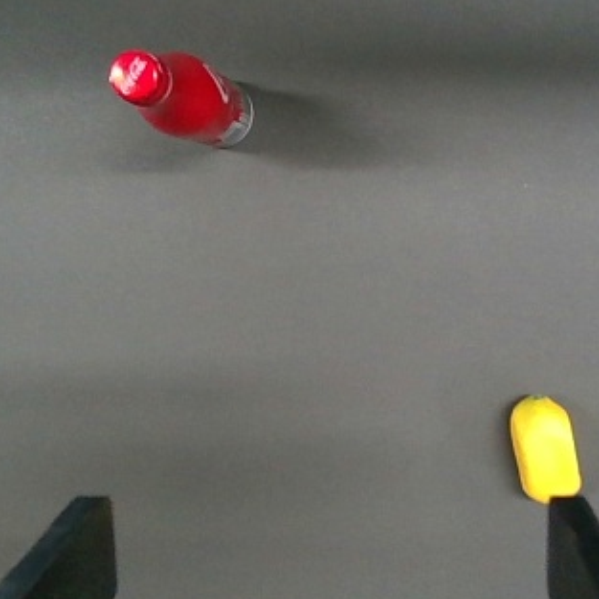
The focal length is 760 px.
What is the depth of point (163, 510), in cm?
63.5
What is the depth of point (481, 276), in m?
0.61
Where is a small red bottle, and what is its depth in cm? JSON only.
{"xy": [178, 100], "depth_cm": 43.7}
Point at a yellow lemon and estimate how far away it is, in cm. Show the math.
Position in the image: (546, 450)
Endpoints: (514, 454), (574, 442)
Apparent span = sqrt((574 - 514)**2 + (454 - 442)**2) = 61 px
True span ~ 4.7 cm
Depth = focal length * true span / apparent span = 760 * 4.7 / 61 = 58.6 cm
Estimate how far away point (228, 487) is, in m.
0.63
